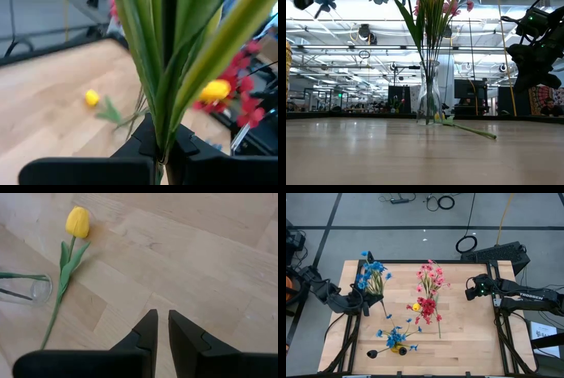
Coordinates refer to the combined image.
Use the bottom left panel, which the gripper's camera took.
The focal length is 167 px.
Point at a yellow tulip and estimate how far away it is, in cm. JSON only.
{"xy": [78, 221], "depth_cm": 24.8}
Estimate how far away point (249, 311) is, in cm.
16.9
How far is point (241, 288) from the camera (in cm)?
17.5
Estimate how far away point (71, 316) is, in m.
0.258
